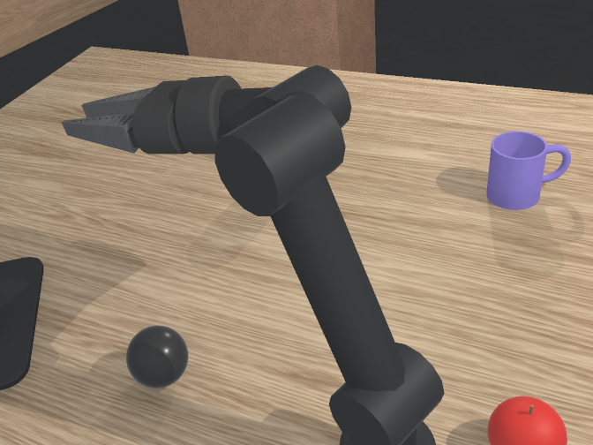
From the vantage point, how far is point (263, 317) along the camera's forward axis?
773 mm

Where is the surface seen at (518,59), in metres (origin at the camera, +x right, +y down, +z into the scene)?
(0.864, -0.635, 2.684)

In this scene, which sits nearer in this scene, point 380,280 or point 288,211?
point 288,211

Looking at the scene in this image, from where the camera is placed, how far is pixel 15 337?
0.769 m

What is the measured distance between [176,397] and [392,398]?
266 mm

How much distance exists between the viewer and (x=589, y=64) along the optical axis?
2.592m

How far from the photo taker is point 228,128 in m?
0.617

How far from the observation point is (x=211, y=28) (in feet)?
7.631

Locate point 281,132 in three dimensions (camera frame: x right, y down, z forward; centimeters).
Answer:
(-1.0, -6.0, 45.2)

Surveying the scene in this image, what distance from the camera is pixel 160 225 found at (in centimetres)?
92.9

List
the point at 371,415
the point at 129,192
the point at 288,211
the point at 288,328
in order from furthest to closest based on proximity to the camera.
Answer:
the point at 129,192, the point at 288,328, the point at 371,415, the point at 288,211

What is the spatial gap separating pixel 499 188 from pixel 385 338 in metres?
0.427

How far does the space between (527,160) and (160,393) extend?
51.1cm

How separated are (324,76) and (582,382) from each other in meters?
0.385

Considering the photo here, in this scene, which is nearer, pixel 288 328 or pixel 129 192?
pixel 288 328

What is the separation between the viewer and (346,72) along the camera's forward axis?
4.060ft

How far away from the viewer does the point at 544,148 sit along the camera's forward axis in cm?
84.9
